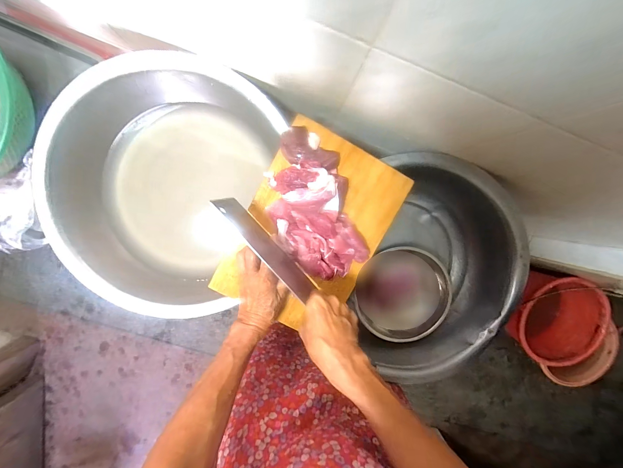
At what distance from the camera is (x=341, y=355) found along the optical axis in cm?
32.2

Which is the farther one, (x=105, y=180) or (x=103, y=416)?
(x=103, y=416)

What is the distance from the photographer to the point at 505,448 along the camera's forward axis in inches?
52.70

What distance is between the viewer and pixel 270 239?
0.443m

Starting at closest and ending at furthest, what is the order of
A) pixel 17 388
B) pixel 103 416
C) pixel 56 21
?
1. pixel 56 21
2. pixel 17 388
3. pixel 103 416

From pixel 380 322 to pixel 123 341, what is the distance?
1123 mm

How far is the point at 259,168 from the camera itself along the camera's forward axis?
1.867ft

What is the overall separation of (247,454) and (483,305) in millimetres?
512

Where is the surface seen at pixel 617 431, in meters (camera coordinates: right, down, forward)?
(1.507, 0.972, 1.339)

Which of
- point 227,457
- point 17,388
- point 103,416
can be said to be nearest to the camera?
point 227,457

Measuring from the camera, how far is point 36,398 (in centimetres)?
111.6

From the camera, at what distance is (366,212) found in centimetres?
46.1

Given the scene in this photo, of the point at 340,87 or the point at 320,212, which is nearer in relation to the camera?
the point at 340,87

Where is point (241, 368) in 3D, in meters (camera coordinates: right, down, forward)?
(-0.095, 0.183, 0.371)

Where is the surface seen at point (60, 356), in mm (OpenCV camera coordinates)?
(-1064, 519, 1155)

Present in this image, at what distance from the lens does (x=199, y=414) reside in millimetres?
309

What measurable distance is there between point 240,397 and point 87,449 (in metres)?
1.320

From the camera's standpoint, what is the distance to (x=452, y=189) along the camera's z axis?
0.576 m

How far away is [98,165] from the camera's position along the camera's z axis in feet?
1.647

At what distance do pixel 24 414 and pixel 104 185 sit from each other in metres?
1.229

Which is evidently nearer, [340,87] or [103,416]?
[340,87]

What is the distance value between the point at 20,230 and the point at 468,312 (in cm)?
92.4

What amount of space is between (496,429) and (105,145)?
1.854 m
